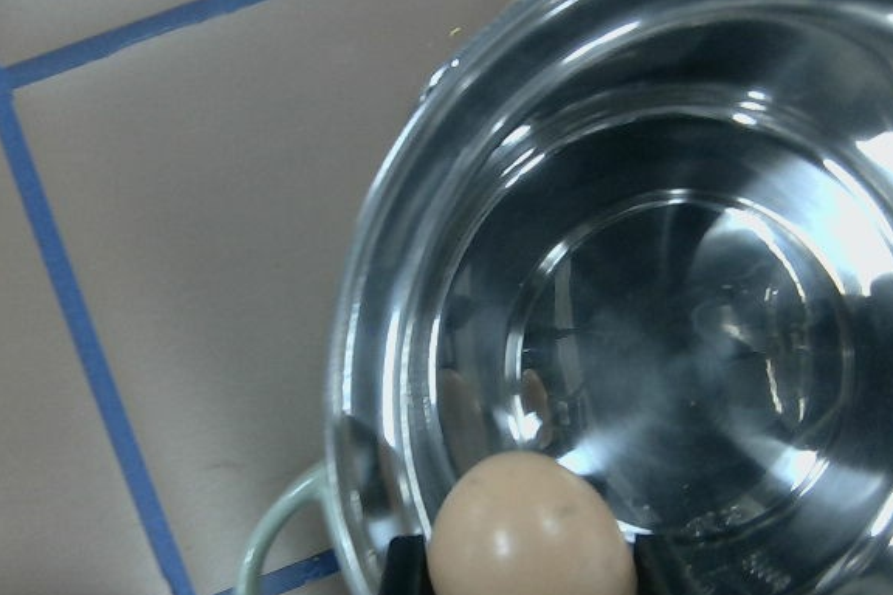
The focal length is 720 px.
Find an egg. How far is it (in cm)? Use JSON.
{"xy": [527, 552], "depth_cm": 13.4}
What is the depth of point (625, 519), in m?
0.272
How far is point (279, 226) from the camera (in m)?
0.304
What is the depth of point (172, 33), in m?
0.301
